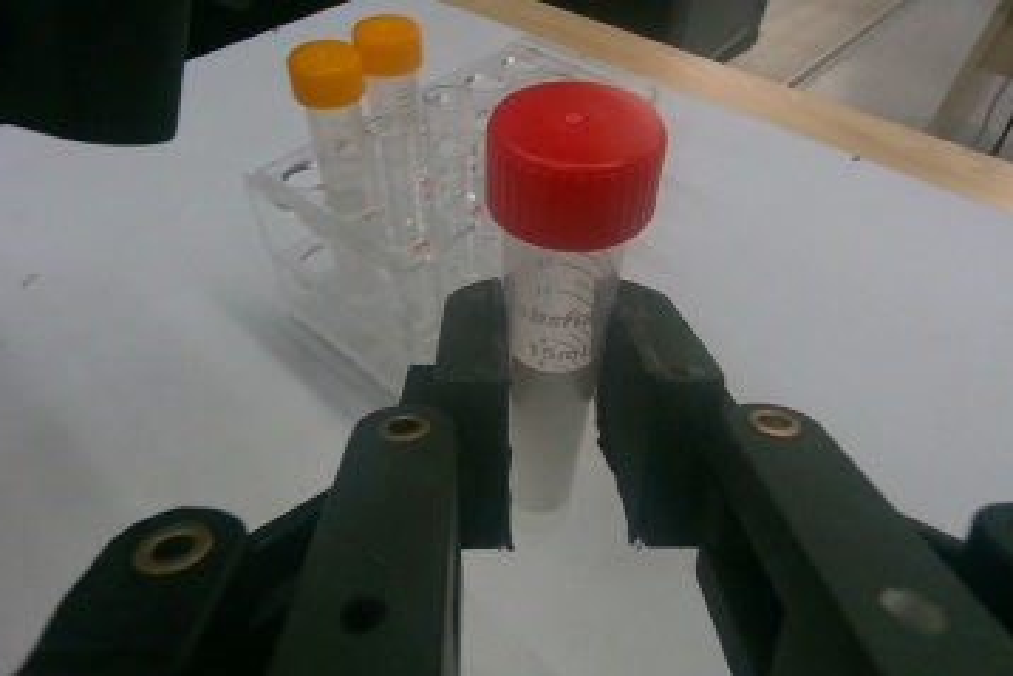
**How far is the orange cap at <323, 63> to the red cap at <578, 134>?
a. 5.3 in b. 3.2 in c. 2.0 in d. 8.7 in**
a

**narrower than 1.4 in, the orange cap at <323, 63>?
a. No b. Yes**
b

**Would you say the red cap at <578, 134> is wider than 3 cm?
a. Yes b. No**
b

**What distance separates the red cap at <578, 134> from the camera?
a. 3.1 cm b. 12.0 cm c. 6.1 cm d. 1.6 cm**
c

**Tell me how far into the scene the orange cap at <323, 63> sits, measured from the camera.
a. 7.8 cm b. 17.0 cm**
b

